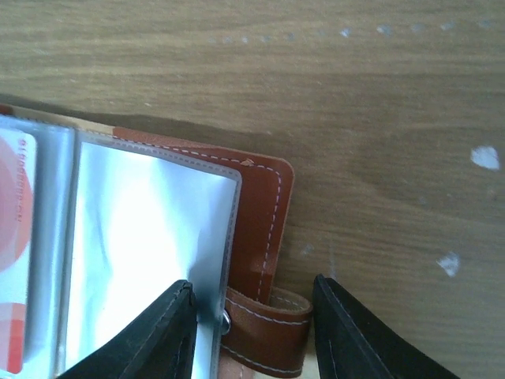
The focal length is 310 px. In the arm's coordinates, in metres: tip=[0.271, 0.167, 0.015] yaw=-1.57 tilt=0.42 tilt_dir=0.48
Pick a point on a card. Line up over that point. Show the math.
Card: pixel (12, 237)
Spot straight below the gripper: (255, 296)
Gap right in the picture ~ -0.080 m
Gap up in the picture ~ 0.017 m
Picture right, in the arm's axes = (cos(yaw), sin(yaw)) = (cos(-1.57), sin(-1.57)) = (0.001, -1.000)
Picture up, in the arm's axes = (-sin(yaw), cos(yaw)) = (1.000, 0.001)
Move = gap right * picture right + gap up * picture up = -0.080 * (0.001, -1.000) + 0.017 * (1.000, 0.001) = (0.017, 0.080) m
Goal = tip + move = (0.271, 0.167) + (0.017, 0.080) = (0.288, 0.247) m
Length of the move = sqrt(0.017**2 + 0.080**2) = 0.082 m
Lined up to begin with (within 0.02 m)? 0.082 >= 0.02, so no
